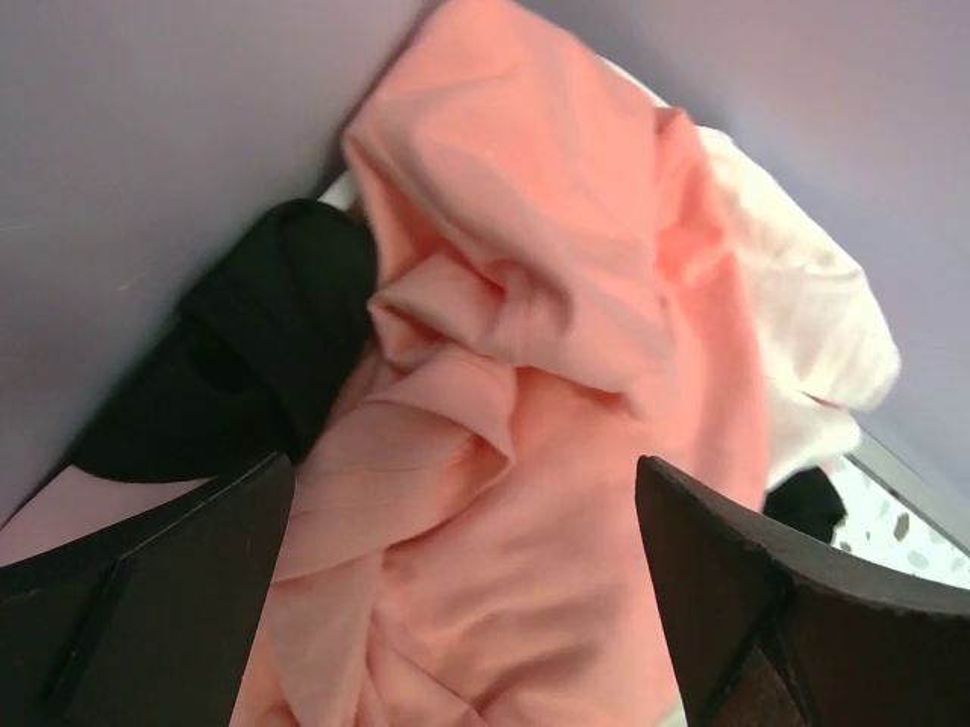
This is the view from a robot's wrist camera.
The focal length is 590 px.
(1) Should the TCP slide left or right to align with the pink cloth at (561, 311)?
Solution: right
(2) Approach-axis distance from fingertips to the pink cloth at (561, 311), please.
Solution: about 50 mm
